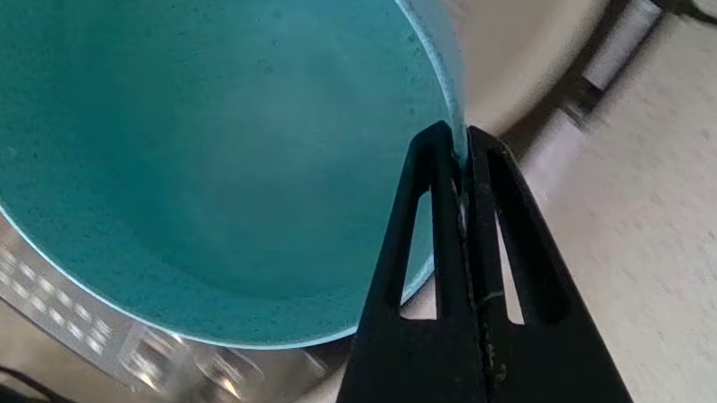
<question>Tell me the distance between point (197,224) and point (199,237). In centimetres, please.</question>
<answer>0.4 cm</answer>
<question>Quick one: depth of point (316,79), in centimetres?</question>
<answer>16.7 cm</answer>
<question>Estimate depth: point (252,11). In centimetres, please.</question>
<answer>16.1 cm</answer>
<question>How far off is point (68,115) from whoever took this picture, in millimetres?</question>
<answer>166 mm</answer>
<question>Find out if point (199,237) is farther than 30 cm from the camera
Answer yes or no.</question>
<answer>No</answer>
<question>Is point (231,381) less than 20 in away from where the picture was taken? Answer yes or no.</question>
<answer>Yes</answer>
